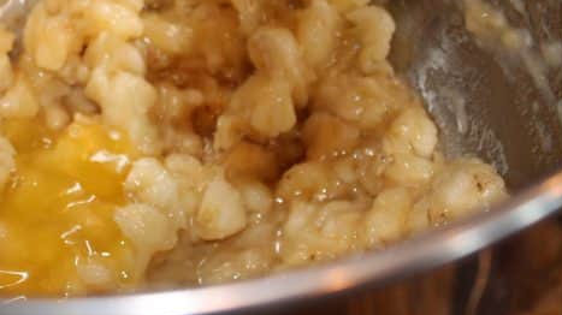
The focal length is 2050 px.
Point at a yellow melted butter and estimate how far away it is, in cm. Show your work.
Position in the image: (55, 212)
Opposite edges: (4, 293), (110, 129)
Size in pixels = sqrt((110 - 4)**2 + (293 - 129)**2) = 195 px
Physical size ~ 3.7 cm
Distance from the camera = focal length * physical size / size in pixels = 2050 * 3.7 / 195 = 38.9 cm
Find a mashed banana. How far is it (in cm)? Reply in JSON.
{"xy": [116, 118], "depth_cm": 39.5}
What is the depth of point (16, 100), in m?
0.403
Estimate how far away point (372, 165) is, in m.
0.387
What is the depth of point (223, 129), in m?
0.391
